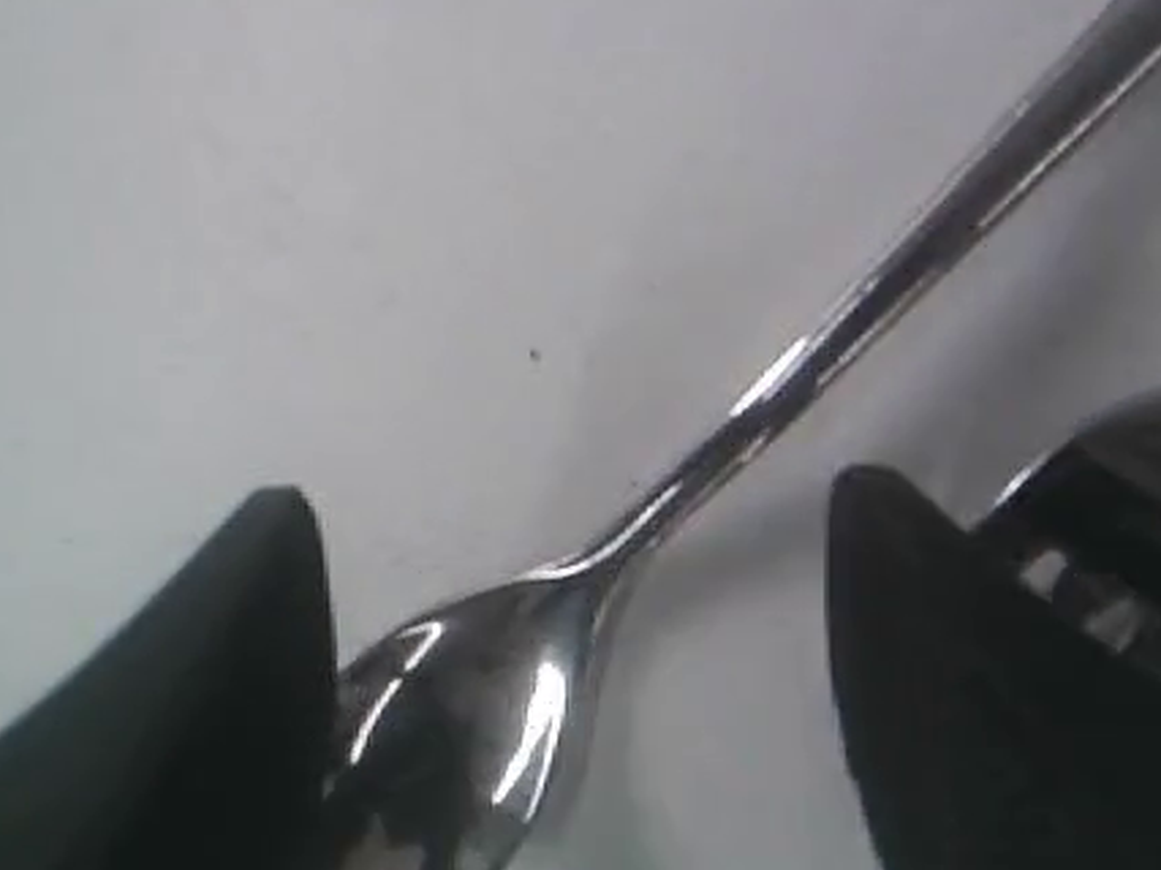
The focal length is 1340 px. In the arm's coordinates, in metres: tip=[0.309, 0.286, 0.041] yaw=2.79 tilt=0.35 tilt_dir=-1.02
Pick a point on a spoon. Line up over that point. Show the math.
Spoon: at (471, 702)
Going straight down, the gripper lands at: (627, 532)
Offset right in the image ≈ -0.014 m
Offset up in the image ≈ -0.016 m
Image right, in the arm's axes = (cos(yaw), sin(yaw)) = (cos(2.79), sin(2.79)) = (-0.939, 0.344)
Image up, in the arm's axes = (-sin(yaw), cos(yaw)) = (-0.344, -0.939)
Move = offset right · image right + offset up · image up = -0.014 · (-0.939, 0.344) + (-0.016) · (-0.344, -0.939) = (0.019, 0.010) m
Goal = tip + move = (0.309, 0.286) + (0.019, 0.010) = (0.328, 0.296) m
Distance to move = √(0.019² + 0.010²) = 0.021 m
Already lined up (within 0.02 m)? 0.021 ≥ 0.02, so no
